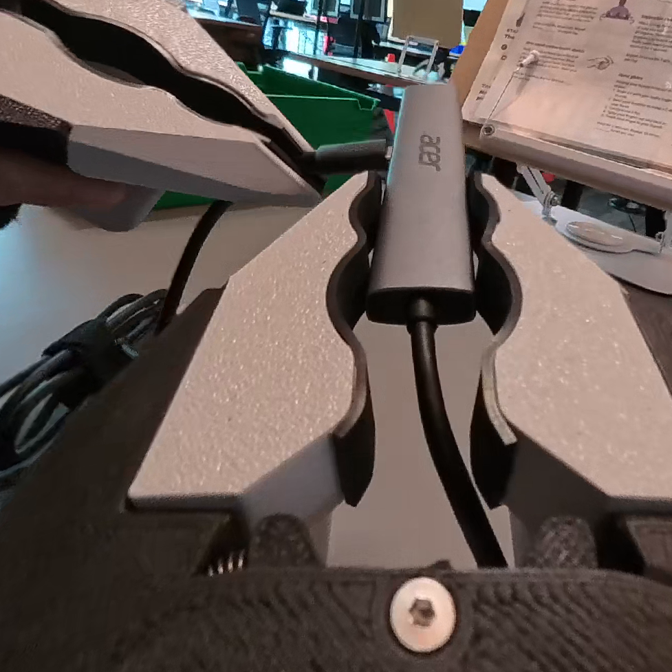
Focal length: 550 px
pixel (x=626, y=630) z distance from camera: 5 centimeters
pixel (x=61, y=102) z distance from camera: 14 centimeters
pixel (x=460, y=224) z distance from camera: 12 centimeters
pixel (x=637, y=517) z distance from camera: 6 centimeters
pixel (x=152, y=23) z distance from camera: 15 centimeters
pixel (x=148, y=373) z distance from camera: 9 centimeters
